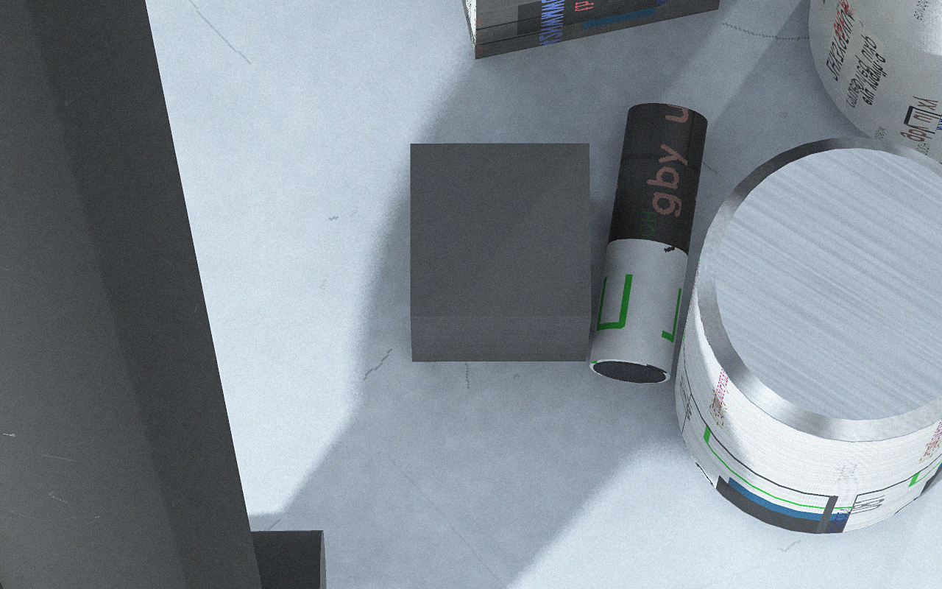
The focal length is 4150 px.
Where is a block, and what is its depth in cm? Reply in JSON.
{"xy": [500, 252], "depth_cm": 103.8}
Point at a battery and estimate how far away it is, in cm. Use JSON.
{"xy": [648, 244], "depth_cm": 106.3}
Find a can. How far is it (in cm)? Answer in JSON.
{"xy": [819, 338], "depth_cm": 96.5}
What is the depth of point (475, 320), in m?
1.037
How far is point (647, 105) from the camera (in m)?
1.075
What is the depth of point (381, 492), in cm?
106.7
